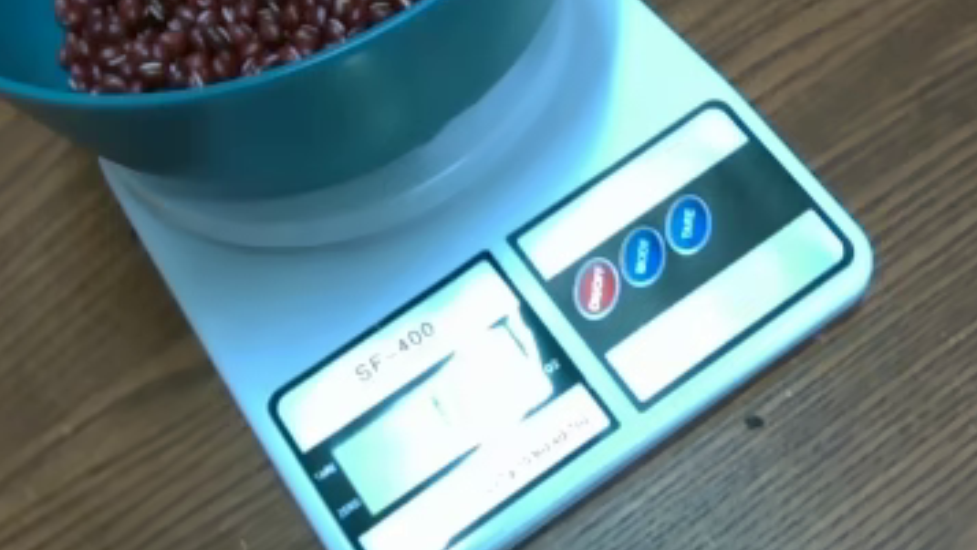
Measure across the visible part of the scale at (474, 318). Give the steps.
Real size ≈ 15.2 cm
Edge pixels: (237, 401), (734, 91)
Apparent size = √((734 - 237)² + (401 - 91)²) = 586 px
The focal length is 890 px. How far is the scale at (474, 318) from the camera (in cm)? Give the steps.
Distance from the camera = focal length × real size / apparent size = 890 × 15.2 / 586 = 23.1 cm
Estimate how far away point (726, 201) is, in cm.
22.5
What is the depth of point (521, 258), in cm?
22.6
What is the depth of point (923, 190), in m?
0.239
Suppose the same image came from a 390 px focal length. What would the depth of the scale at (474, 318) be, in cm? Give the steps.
Distance from the camera = focal length × real size / apparent size = 390 × 15.2 / 586 = 10.1 cm
